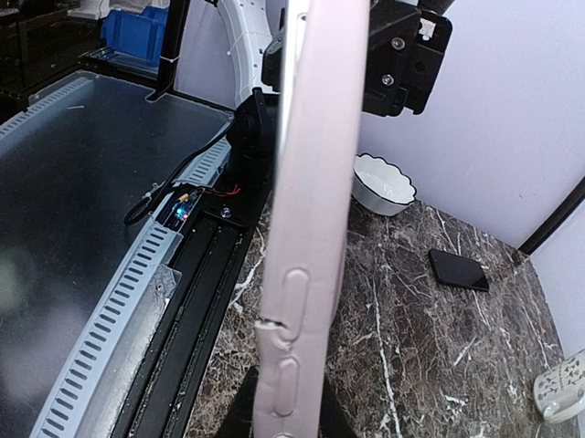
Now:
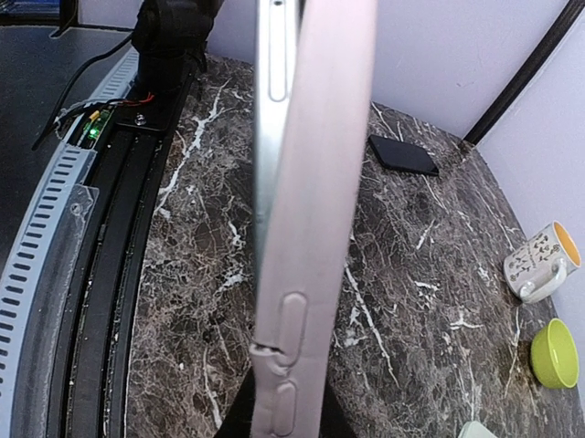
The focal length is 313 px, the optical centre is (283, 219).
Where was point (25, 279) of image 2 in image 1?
[104, 340]
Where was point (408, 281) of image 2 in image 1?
[439, 395]
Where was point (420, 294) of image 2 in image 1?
[448, 408]
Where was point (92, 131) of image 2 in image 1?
[179, 211]
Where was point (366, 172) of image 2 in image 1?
[422, 286]
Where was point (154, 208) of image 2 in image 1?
[229, 301]
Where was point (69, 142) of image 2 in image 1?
[157, 220]
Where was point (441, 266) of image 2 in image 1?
[472, 383]
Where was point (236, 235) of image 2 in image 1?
hidden
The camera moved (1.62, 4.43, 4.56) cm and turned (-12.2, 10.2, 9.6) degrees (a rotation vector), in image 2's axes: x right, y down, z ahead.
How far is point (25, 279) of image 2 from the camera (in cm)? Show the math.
In image 1: (104, 340)
Lens distortion: too large to triangulate
Estimated depth ~ 19.7 cm
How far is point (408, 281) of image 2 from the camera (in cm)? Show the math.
In image 1: (439, 395)
Lens distortion: too large to triangulate
Estimated depth ~ 34.5 cm
